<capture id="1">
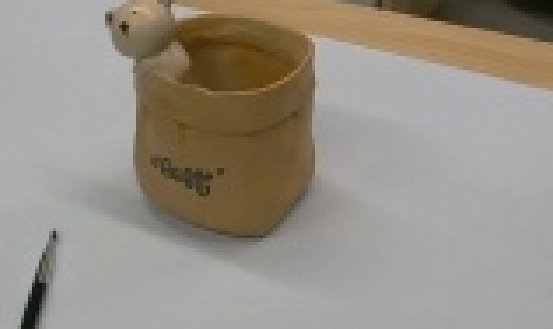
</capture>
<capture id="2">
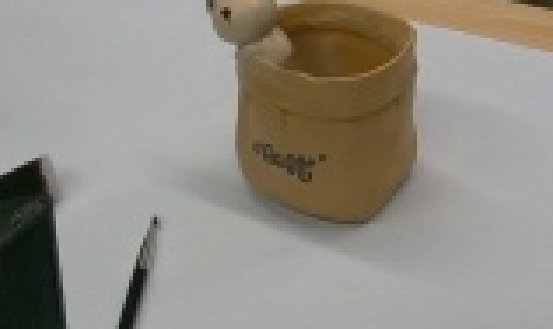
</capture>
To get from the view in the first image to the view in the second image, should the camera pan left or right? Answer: left
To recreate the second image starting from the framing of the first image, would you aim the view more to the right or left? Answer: left
